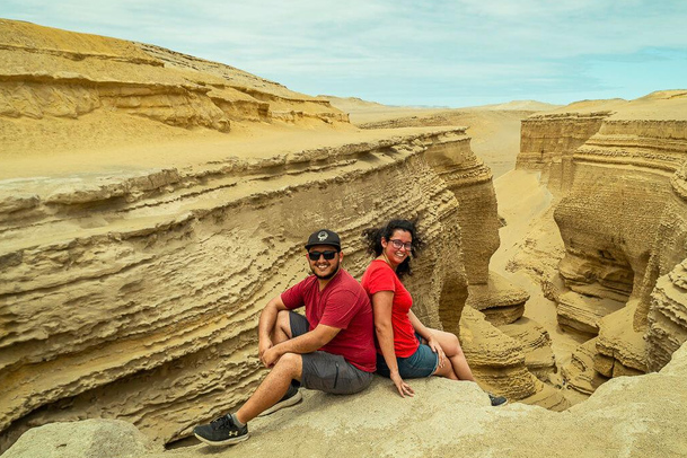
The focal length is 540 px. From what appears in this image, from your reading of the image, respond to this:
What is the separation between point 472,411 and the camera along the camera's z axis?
3095 millimetres

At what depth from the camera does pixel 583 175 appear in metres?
13.7

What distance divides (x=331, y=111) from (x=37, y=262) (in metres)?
11.8

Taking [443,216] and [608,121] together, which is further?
[608,121]

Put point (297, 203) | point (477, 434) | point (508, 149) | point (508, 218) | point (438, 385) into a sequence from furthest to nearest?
point (508, 149) > point (508, 218) > point (297, 203) > point (438, 385) > point (477, 434)

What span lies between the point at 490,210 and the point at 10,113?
32.2 ft

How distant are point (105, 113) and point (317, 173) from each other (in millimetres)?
3167

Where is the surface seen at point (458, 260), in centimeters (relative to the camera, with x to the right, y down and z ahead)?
(222, 60, 1033)

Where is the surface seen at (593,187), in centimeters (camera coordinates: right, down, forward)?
(637, -105, 1339)

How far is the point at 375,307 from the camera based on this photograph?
337 centimetres

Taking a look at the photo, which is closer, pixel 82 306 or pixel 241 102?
pixel 82 306

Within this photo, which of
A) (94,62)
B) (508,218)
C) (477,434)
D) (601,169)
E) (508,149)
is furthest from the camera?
(508,149)

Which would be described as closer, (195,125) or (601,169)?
(195,125)

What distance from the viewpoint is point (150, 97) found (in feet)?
26.5

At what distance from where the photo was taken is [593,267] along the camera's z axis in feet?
47.3

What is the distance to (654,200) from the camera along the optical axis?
1178cm

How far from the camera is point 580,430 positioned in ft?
9.02

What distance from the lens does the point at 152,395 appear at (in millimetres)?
4164

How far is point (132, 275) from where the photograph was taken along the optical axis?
4089 millimetres

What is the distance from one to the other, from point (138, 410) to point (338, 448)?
188 centimetres

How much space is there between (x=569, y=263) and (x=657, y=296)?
31.5ft

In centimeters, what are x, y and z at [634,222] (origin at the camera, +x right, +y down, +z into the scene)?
(683, -15, 1232)

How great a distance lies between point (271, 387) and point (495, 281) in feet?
37.4
